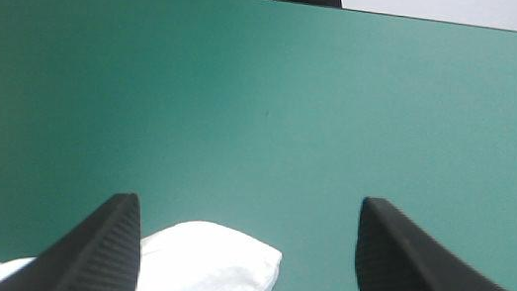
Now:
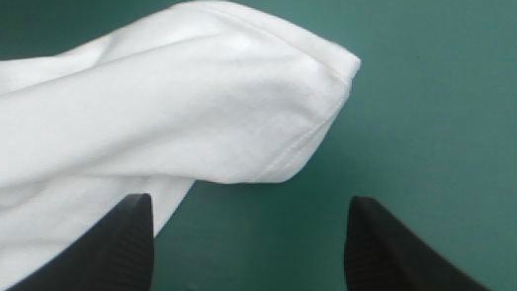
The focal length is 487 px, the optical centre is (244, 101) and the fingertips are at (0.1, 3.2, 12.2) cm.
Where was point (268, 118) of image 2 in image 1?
[231, 288]
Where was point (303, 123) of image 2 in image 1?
[252, 290]
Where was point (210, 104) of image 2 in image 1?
[199, 279]
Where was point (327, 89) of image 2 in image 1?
[264, 270]
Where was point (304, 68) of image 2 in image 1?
[251, 258]
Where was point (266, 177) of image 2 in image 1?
out of view
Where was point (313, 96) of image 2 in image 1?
[257, 274]
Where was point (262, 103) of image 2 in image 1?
[228, 279]
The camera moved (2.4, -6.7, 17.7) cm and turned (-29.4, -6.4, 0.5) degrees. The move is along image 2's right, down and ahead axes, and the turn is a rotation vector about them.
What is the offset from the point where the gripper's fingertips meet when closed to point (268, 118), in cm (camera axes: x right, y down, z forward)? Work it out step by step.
Same point in image 1: (231, 288)
Lens distortion: small
Without the rotation = (231, 288) rotated by (29.4, 6.4, -0.5) degrees = (286, 29)
Parallax in y = 29 − 118 = -89 px
Pixels from centre = 29 − 101 = -72 px
Depth = (focal length × move down − pixels from centre × move ahead) / parallax = (487 × (-6.7) − (-72) × 17.7) / (-89) = (-3262.9 − (-1274.4)) / (-89) = -1988.5 / (-89) = 22.3 cm
Right of the camera = (x − centre x) × depth / focal length = (268 − 244) × 22.3 / 487 = 1.1 cm
Down from the camera = (y − centre y) × depth / focal length = (118 − 101) × 22.3 / 487 = 0.8 cm
Offset = (right, down, depth) − fingertips = (1.1, 0.8, 22.3) − (0.1, 3.2, 12.2) = (1.0, -2.4, 10.1) cm
Would the fingertips close on that exact spot? no
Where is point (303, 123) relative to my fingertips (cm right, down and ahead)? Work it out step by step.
Same point in image 1: (252, 290)
Lens distortion: small
Without the rotation = (252, 290) rotated by (29.4, 6.4, -0.5) degrees = (306, 31)
Parallax in y = 31 − 123 = -92 px
Pixels from centre = 31 − 101 = -70 px
Depth = (focal length × move down − pixels from centre × move ahead) / parallax = (487 × (-6.7) − (-70) × 17.7) / (-92) = (-3262.9 − (-1239)) / (-92) = -2023.9 / (-92) = 22.0 cm
Right of the camera = (x − centre x) × depth / focal length = (303 − 244) × 22.0 / 487 = 2.7 cm
Down from the camera = (y − centre y) × depth / focal length = (123 − 101) × 22.0 / 487 = 1.0 cm
Offset = (right, down, depth) − fingertips = (2.7, 1.0, 22.0) − (0.1, 3.2, 12.2) = (2.6, -2.2, 9.8) cm
Would the fingertips close on that exact spot? no
